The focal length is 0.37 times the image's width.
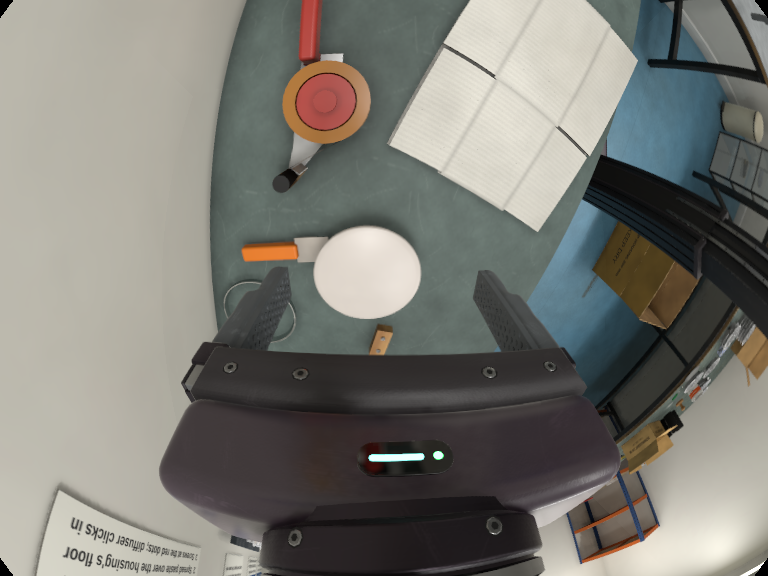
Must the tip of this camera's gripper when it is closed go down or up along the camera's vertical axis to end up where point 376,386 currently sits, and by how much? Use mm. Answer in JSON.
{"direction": "down", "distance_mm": 27}

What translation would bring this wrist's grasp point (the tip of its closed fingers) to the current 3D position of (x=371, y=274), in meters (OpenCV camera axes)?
(-0.019, -0.018, 0.269)

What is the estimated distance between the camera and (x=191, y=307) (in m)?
0.404

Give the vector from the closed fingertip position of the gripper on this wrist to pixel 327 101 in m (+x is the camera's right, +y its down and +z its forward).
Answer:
(-0.067, -0.217, 0.115)

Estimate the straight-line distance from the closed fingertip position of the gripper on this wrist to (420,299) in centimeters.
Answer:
36.0

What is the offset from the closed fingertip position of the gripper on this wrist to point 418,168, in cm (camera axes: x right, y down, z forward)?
(5.0, -17.1, 22.2)

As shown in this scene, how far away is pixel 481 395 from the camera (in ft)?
0.211

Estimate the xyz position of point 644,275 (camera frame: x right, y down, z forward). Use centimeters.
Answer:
(137.5, -6.6, 104.4)

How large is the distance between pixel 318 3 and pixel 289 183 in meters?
0.249

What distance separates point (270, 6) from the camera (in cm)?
23.0

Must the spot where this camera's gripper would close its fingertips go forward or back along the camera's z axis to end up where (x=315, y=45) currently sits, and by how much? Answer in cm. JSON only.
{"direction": "forward", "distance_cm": 8.4}

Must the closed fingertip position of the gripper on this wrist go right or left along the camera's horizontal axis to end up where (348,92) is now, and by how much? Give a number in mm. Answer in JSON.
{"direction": "left", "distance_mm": 42}

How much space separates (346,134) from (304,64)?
0.126m

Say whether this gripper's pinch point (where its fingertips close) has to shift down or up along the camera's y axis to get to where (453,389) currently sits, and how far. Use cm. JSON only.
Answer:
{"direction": "down", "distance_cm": 2.8}

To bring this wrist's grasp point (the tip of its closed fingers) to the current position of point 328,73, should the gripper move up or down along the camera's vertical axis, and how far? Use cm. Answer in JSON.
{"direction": "up", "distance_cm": 25.5}

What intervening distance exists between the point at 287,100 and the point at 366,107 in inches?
3.84

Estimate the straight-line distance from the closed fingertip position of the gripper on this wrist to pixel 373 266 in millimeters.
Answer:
264

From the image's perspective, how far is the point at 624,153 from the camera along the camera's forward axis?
3.383 feet

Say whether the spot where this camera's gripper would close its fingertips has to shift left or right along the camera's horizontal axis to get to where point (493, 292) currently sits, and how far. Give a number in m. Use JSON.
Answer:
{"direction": "right", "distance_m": 0.057}

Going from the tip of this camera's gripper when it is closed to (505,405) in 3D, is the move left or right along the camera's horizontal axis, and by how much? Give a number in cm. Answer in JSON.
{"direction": "right", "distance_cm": 3.1}
